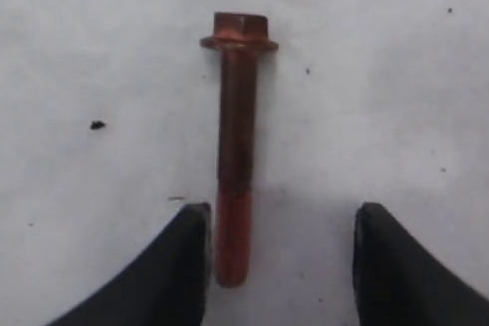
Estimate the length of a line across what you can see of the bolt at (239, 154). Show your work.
True span: about 7.3 cm
Opposite edges: (239, 13), (239, 284)
Span in the image = 284 - 13 = 271 px
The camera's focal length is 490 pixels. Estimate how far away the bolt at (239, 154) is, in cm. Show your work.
Depth = focal length * true span / span in the image = 490 * 7.3 / 271 = 13.2 cm
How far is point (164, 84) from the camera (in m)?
0.13
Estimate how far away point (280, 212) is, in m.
0.14
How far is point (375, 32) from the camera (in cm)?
13.0
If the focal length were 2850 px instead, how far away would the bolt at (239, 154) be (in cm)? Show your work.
Depth = focal length * true span / span in the image = 2850 * 7.3 / 271 = 76.8 cm
